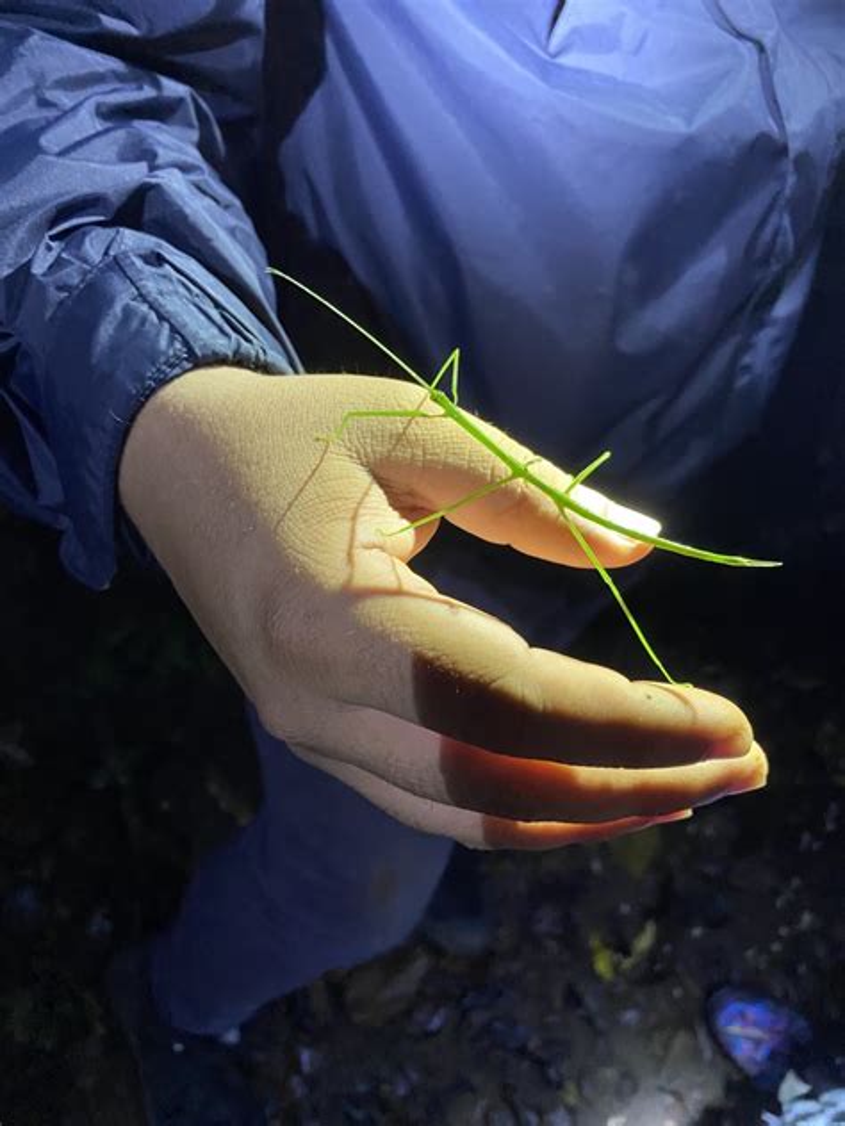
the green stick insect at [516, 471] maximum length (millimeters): 133
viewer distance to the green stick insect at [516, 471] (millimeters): 347
